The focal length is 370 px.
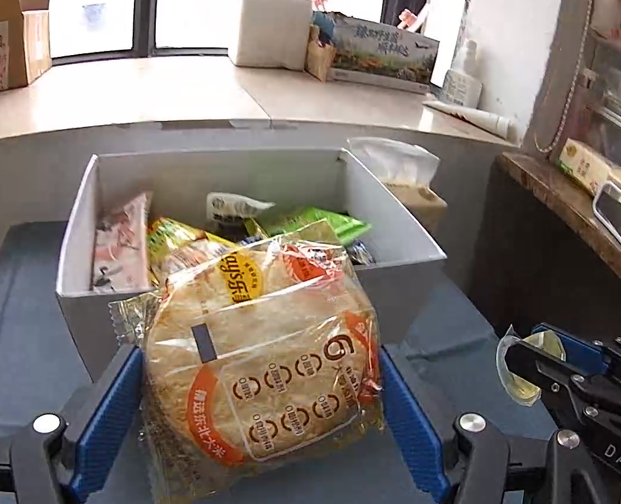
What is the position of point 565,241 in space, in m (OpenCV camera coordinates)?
(0.865, -0.033, 1.009)

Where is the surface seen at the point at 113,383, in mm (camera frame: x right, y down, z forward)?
(-52, 36, 83)

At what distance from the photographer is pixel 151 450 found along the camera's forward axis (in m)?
0.096

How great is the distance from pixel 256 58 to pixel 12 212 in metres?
0.599

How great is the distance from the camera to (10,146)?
1.055 feet

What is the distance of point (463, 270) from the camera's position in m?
0.850

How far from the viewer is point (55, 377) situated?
0.806 ft

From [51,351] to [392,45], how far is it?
0.868 m

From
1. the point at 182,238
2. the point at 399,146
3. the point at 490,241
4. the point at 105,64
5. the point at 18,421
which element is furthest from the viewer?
the point at 490,241

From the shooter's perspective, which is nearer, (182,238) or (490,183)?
(182,238)

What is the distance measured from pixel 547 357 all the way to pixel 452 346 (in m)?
0.217

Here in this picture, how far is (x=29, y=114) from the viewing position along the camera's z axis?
37.9cm

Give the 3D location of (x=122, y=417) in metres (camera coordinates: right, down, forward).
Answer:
(-0.050, 0.046, 0.082)

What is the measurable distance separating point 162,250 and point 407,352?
261 mm

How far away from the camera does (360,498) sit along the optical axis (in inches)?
9.07

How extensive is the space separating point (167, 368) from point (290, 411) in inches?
1.56

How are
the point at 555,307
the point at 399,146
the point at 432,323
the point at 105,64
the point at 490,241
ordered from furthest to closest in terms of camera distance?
1. the point at 555,307
2. the point at 490,241
3. the point at 105,64
4. the point at 399,146
5. the point at 432,323

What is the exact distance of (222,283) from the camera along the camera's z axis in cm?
12.2

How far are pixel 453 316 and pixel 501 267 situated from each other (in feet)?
2.082

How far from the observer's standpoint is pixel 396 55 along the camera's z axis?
764 mm

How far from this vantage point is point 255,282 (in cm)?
12.4

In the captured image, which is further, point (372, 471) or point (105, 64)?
point (105, 64)

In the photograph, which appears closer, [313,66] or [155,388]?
[155,388]
